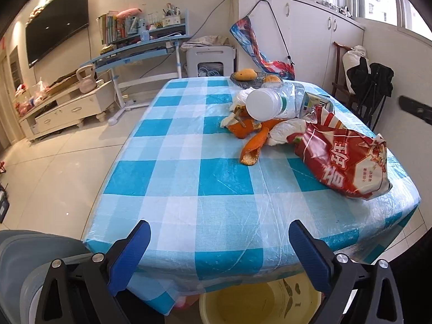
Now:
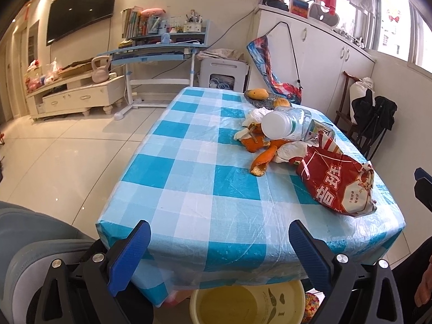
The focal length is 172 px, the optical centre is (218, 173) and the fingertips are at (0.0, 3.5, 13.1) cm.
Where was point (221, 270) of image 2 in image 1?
[219, 277]
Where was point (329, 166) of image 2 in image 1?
[332, 144]
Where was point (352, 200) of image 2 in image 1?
[365, 179]
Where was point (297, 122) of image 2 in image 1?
[288, 97]
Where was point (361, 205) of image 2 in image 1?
[376, 183]
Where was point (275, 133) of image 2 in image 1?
[263, 113]
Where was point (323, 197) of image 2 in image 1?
[332, 177]
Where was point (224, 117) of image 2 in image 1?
[209, 105]
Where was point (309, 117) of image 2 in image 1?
[302, 90]
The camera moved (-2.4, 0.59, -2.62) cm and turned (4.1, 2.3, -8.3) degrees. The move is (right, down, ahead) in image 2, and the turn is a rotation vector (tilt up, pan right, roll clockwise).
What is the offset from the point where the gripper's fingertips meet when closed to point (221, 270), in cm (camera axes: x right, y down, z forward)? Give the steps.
In image 1: (219, 277)
Lens distortion: too large to triangulate
Depth ~ 15.8 cm
Right of the camera ~ 0.3 cm
Down from the camera ~ 10.0 cm
Offset = (right, down, depth) - fingertips = (0.3, 10.0, 15.8) - (0.0, 3.5, 13.1) = (0.3, 6.5, 2.7) cm
Is that point where the fingertips would close? no
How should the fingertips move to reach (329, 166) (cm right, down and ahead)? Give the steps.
In image 1: (332, 144)
Lens distortion: too large to triangulate
Depth ~ 19.5 cm
Right of the camera ~ 14.8 cm
Down from the camera ~ -0.9 cm
Offset = (right, down, depth) - fingertips = (14.8, -0.9, 19.5) - (0.0, 3.5, 13.1) = (14.8, -4.4, 6.4) cm
Is that point where the fingertips would close? no
